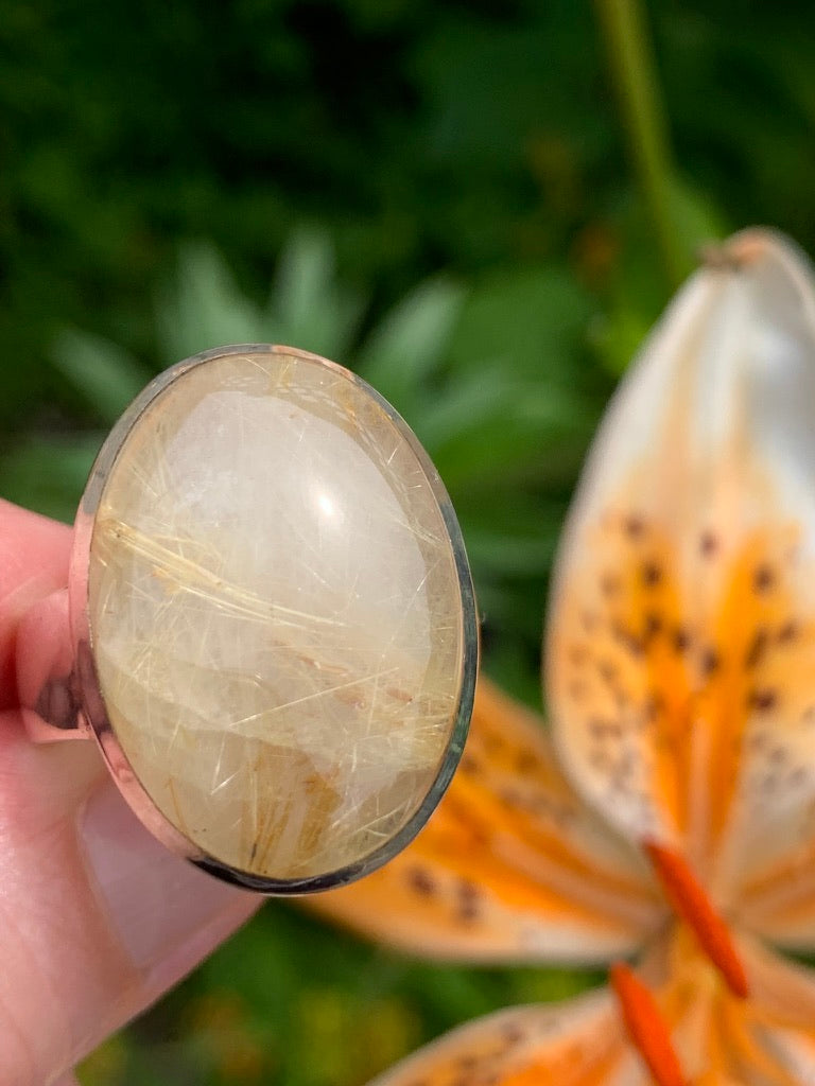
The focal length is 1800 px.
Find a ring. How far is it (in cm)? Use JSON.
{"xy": [269, 623], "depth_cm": 9.7}
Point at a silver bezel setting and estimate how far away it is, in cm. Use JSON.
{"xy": [88, 675], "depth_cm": 9.6}
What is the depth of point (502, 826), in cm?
14.2
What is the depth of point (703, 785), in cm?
14.2
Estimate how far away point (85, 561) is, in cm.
9.7
